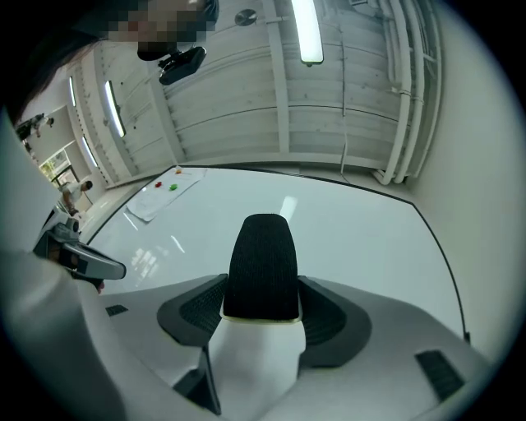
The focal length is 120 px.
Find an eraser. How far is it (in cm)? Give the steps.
Position in the image: (261, 266)
Edges: (229, 267), (297, 267)
Size in pixels = 297 - 229 = 68 px
Physical size ≈ 5.6 cm
Distance = focal length * physical size / size in pixels = 120 * 5.6 / 68 = 9.9 cm
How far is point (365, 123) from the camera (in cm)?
100.3
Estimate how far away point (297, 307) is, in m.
0.078
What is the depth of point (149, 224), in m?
0.259
